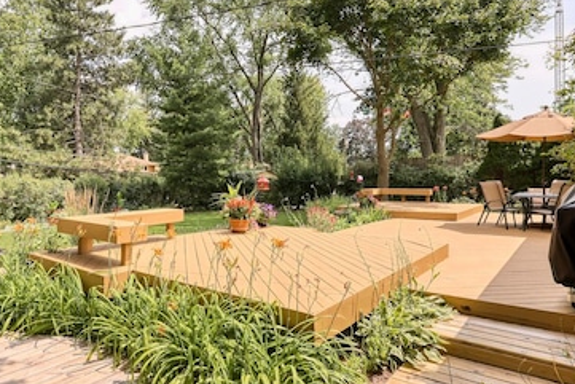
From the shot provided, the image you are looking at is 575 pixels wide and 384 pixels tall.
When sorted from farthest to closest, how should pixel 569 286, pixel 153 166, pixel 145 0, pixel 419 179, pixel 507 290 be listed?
pixel 153 166 > pixel 145 0 > pixel 419 179 > pixel 507 290 > pixel 569 286

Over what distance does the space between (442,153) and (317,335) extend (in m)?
15.3

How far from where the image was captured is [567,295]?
13.8 feet

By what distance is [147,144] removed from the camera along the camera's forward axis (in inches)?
1182

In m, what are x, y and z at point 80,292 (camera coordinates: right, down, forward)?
(-1.97, 0.95, 3.64)

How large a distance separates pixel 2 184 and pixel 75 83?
11.9 m

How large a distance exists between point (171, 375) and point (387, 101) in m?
11.4

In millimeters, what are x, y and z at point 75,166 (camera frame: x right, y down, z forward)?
(-9109, -1091, 16263)

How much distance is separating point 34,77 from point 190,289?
2186 cm

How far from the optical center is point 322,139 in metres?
18.0

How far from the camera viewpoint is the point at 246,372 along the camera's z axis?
2.56 m

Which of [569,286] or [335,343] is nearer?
[335,343]

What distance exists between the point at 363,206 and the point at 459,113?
1404cm

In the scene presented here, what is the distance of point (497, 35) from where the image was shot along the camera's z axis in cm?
1252

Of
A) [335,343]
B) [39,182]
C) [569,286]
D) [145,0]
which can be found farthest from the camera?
[145,0]

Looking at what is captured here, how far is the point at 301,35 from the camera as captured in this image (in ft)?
43.2

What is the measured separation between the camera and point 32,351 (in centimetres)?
316

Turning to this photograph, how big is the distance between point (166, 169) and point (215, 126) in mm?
2547

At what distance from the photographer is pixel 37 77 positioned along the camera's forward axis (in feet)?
64.5

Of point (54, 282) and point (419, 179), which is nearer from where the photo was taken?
point (54, 282)

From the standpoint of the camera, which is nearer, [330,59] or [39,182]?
[39,182]

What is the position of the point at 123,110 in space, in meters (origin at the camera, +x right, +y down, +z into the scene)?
(-9.68, -4.77, 22.70)

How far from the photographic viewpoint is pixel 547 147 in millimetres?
12611
